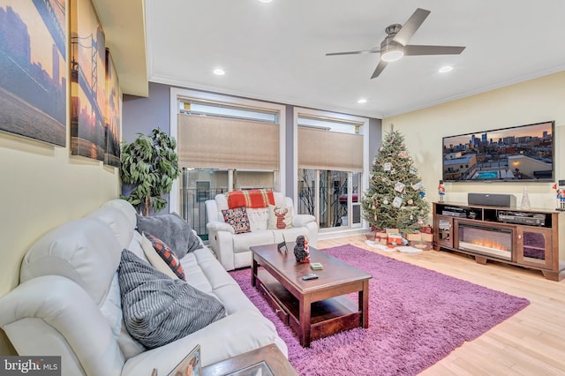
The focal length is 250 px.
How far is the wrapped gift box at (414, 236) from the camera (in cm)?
432.0
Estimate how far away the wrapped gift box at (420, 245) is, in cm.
423.0
